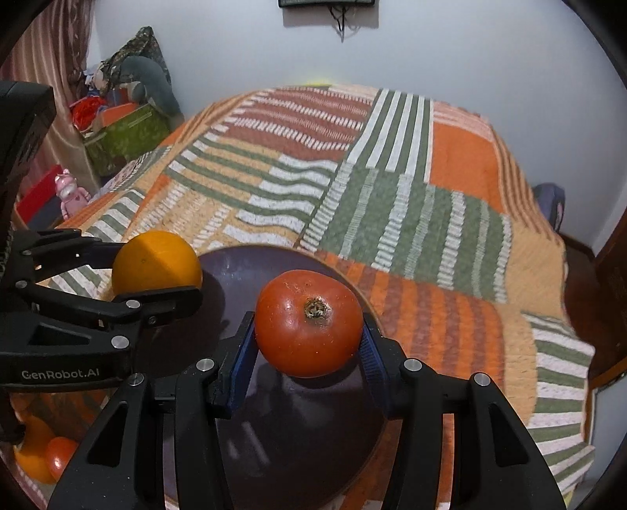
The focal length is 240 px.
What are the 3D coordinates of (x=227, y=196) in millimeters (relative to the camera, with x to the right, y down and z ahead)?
(-87, -70, 251)

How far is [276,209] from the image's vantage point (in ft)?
0.795

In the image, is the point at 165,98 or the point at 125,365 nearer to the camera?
the point at 125,365

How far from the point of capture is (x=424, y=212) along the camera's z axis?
0.738 feet

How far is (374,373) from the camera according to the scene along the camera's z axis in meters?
0.082

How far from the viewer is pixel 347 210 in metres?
0.241

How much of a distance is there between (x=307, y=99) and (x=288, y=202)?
0.228 meters

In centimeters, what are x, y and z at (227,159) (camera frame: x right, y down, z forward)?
(-9.9, -12.6, 27.3)

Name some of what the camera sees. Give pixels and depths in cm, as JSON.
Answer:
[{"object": "orange", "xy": [157, 263], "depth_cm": 12.3}, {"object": "red tomato", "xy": [308, 328], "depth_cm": 9.1}, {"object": "plate", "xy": [235, 263], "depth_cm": 17.9}]

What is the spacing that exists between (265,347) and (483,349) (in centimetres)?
15.0

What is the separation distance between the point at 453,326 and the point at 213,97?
144.4cm

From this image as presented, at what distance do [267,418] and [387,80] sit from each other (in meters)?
1.163

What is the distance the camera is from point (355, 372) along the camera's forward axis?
0.404ft

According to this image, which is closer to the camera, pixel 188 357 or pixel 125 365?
pixel 125 365

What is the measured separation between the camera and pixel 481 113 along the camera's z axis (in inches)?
28.59

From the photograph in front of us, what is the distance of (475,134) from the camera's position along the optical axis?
0.295m

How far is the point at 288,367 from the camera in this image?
0.305 feet

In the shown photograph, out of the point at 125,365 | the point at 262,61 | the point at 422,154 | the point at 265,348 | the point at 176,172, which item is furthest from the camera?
the point at 262,61
